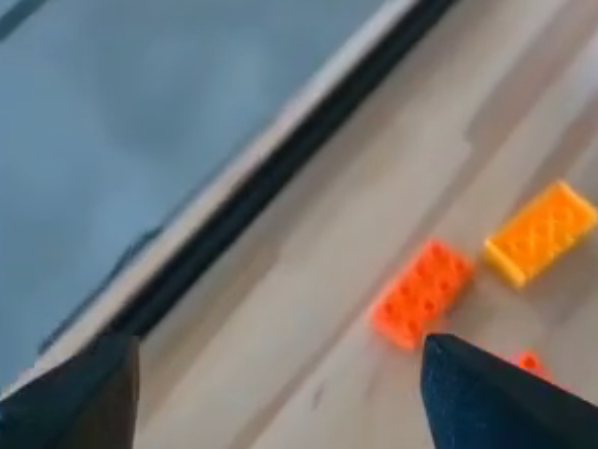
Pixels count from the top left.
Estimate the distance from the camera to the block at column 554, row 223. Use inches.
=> 15.5 inches.
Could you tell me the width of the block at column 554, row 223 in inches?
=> 1.4 inches.
